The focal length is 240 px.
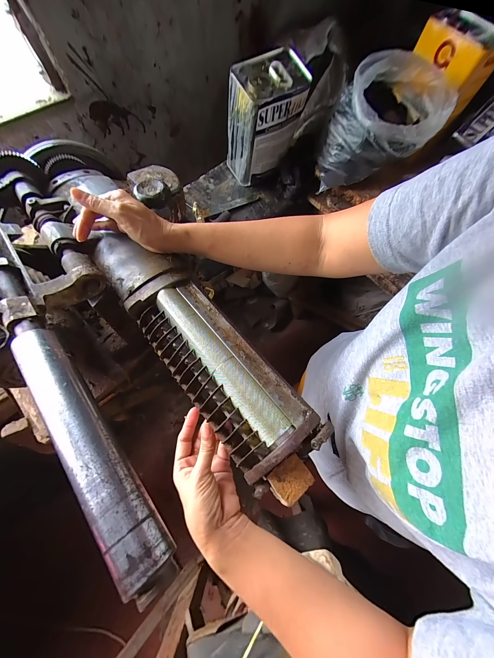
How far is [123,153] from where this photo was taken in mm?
836

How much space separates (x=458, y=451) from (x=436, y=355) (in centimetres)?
7.6

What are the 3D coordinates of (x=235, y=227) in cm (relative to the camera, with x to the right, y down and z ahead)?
(-1.6, -14.0, 32.4)

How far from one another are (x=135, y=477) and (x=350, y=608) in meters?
0.240

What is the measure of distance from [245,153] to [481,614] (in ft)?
2.751

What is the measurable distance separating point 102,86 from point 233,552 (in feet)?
3.589

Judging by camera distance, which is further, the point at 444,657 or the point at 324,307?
the point at 324,307

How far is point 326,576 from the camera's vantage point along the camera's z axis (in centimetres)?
24.6

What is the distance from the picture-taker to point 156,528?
177 mm

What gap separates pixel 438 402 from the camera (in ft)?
0.600

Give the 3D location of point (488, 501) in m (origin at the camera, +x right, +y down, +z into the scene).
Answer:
(0.157, 0.113, 0.154)

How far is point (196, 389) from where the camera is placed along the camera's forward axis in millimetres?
298

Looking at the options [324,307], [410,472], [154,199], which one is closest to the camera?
[410,472]

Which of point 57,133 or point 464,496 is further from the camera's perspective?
point 57,133

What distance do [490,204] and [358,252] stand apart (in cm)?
11.4

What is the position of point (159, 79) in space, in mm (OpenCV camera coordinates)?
(-280, -804, 759)

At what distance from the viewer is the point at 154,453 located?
1147 millimetres

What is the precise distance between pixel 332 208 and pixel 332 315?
525 mm

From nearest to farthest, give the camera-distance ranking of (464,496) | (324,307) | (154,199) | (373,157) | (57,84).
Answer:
(464,496) < (154,199) < (373,157) < (57,84) < (324,307)

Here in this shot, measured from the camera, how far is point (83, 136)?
0.716m

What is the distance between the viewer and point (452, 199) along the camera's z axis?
0.196m

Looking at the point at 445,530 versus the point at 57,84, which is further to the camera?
the point at 57,84

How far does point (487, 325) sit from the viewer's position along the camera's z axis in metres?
0.176
